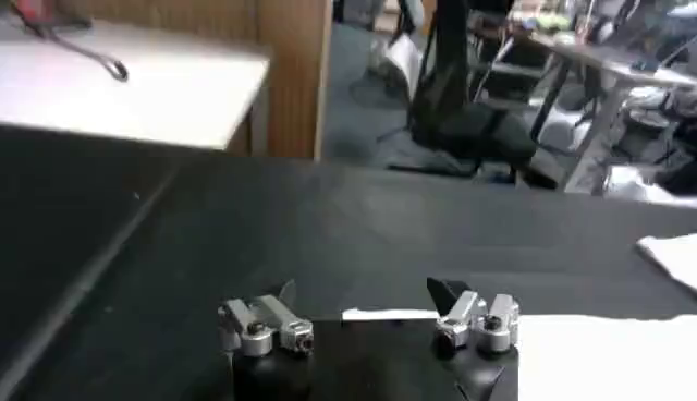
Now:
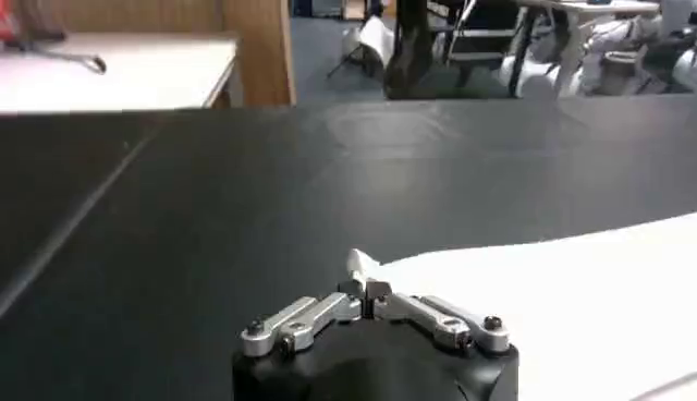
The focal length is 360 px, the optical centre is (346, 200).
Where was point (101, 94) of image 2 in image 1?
[120, 109]
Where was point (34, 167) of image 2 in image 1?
[25, 213]
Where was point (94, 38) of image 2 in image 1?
[120, 31]
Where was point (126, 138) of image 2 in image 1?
[138, 184]
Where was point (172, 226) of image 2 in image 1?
[177, 339]
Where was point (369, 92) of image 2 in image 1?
[391, 111]
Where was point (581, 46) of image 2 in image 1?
[615, 110]
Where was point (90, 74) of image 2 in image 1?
[111, 80]
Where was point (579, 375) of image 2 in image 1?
out of view
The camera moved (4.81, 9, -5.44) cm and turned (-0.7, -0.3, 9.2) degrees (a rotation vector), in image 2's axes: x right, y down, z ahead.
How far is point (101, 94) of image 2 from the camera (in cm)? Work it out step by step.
Same point in image 1: (120, 109)
Lens distortion: small
Corrected for the turn = (120, 109) rotated by (0.7, 0.3, -9.2) degrees = (110, 142)
Shift in y = 142 - 94 = 48 px
Pixels from centre = 142 - 200 = -58 px
Depth = (focal length * move down - pixels from centre * move ahead) / shift = (360 * 9 - (-58) * (-5.44)) / 48 = (3240 - 315.52) / 48 = 2924.48 / 48 = 60.9 cm
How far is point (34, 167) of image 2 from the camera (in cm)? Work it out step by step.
Same point in image 1: (25, 213)
Lens distortion: small
Corrected for the turn = (25, 213) rotated by (0.7, 0.3, -9.2) degrees = (35, 259)
Shift in y = 259 - 167 = 92 px
Pixels from centre = 259 - 200 = 59 px
Depth = (focal length * move down - pixels from centre * move ahead) / shift = (360 * 9 - 59 * (-5.44)) / 92 = (3240 - (-320.96)) / 92 = 3560.96 / 92 = 38.7 cm
